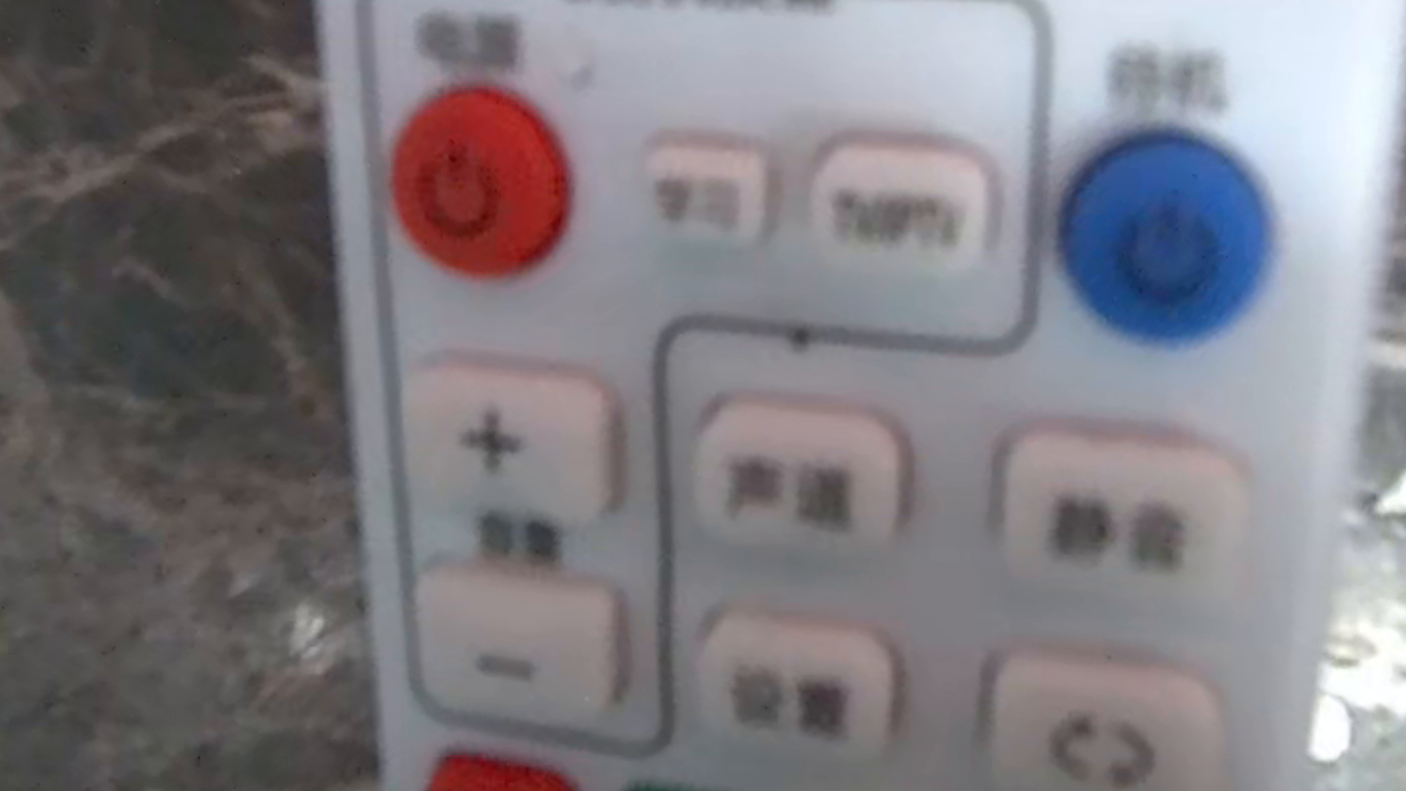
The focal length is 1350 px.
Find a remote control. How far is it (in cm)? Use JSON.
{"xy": [870, 191], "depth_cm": 5.8}
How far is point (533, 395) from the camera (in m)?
0.063
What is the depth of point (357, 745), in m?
0.105
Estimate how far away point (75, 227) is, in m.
0.096
